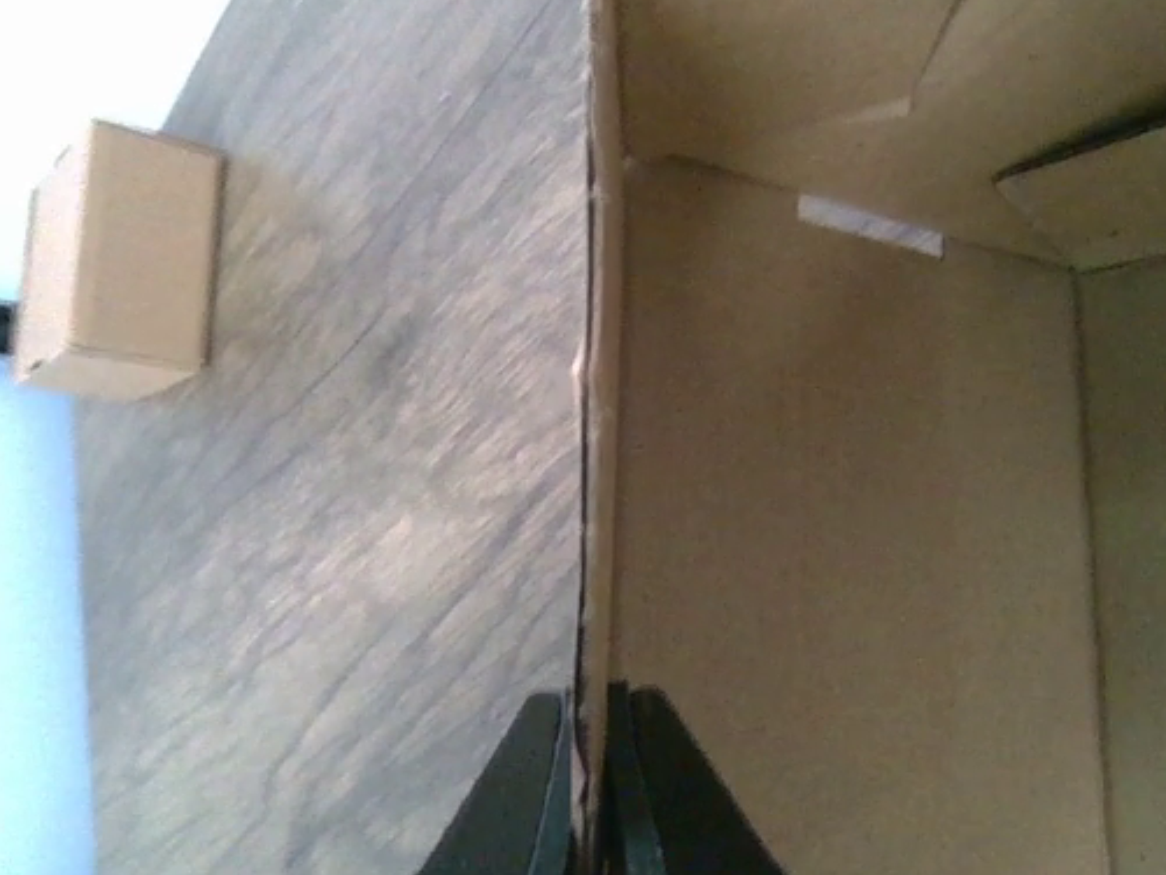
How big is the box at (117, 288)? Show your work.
Actual size ≈ 13.5 cm
Endpoints: (102, 397), (140, 134)
Apparent size = √((140 - 102)² + (397 - 134)²) = 266 px
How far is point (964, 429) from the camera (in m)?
0.14
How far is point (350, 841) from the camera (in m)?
0.30
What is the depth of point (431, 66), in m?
0.33
